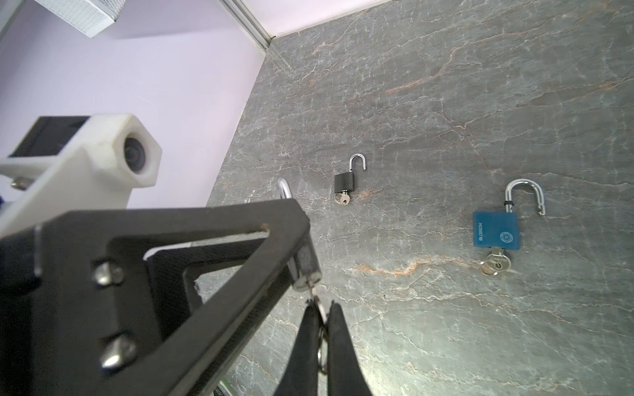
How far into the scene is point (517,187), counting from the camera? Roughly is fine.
24 centimeters.
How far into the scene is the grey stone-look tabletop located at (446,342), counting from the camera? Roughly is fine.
23 centimeters.
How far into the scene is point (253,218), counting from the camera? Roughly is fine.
9 centimeters.
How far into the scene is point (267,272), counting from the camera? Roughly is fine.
8 centimeters.
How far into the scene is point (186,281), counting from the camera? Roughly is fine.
11 centimeters.
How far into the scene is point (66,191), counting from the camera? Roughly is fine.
10 centimeters.
